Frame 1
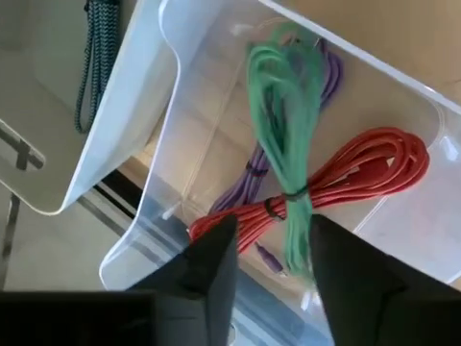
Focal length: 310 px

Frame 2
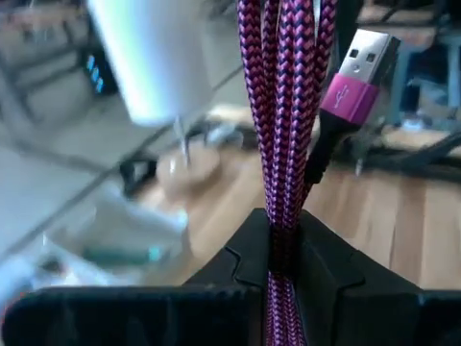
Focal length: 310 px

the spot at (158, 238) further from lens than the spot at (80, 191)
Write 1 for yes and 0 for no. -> 0
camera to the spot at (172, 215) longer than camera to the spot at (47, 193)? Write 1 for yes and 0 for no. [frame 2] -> 0
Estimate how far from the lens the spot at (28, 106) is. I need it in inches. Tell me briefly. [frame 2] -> 136.2 inches or so.
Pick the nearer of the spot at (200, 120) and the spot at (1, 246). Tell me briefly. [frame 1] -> The spot at (200, 120) is closer to the camera.
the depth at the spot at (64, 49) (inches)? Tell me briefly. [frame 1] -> Close to 9.3 inches.
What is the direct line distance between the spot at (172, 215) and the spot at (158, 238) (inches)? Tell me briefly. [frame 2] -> I get 2.7 inches.
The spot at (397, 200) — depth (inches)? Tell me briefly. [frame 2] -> Its depth is about 22.1 inches.
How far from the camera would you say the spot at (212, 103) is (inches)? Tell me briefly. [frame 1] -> Close to 8.2 inches.
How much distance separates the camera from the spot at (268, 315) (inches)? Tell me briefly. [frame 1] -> Roughly 9.3 inches.
